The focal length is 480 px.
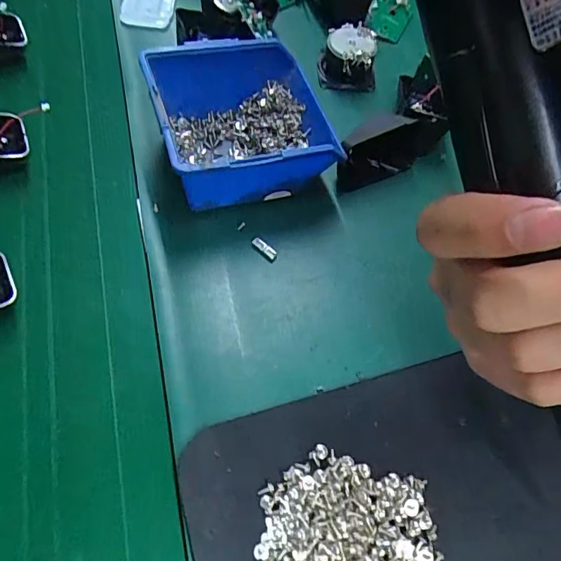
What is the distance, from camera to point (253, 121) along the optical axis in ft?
1.229

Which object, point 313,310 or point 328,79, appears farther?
point 328,79

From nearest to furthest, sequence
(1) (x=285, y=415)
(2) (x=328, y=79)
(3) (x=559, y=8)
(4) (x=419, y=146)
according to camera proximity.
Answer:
(3) (x=559, y=8) < (1) (x=285, y=415) < (4) (x=419, y=146) < (2) (x=328, y=79)

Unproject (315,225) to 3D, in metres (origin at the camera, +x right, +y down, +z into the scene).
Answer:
(0.026, -0.041, 0.361)

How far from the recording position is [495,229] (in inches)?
5.34

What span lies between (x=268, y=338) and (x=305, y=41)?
0.277 m

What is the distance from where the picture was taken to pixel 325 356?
310 millimetres

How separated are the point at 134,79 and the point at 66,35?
11.3 cm

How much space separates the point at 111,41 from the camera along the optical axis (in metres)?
0.421

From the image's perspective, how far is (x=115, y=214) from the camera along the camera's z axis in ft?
1.147

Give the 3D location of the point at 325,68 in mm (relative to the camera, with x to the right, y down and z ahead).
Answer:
(41, -189, 431)

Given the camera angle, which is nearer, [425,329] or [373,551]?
[373,551]

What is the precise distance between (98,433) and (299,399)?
121mm

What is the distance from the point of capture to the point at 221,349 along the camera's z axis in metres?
0.305

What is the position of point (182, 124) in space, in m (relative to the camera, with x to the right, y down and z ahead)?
(-0.075, -0.119, 0.370)

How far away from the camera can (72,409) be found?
291mm

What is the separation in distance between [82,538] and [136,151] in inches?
10.04

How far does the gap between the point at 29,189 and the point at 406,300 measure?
27.7cm

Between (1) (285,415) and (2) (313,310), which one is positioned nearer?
(1) (285,415)

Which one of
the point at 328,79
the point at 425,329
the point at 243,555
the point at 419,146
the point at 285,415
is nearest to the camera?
the point at 243,555

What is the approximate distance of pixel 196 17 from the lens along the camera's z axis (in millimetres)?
401

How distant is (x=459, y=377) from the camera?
0.304m

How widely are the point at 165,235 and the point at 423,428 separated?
208 millimetres
